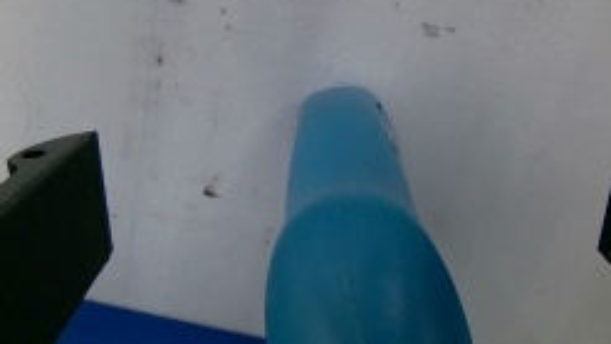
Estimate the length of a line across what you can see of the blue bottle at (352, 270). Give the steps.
Actual size ≈ 4.4 cm
Edge pixels: (268, 286), (439, 255)
Apparent size = √((439 − 268)² + (286 − 255)²) = 174 px
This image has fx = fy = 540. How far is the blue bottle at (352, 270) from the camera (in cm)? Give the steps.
Depth = focal length × actual size / apparent size = 540 × 4.4 / 174 = 13.7 cm
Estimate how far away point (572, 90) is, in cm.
27.5
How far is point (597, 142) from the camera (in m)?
0.28
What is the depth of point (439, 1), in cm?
26.3
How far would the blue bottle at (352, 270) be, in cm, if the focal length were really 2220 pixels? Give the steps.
Depth = focal length × actual size / apparent size = 2220 × 4.4 / 174 = 56.1 cm
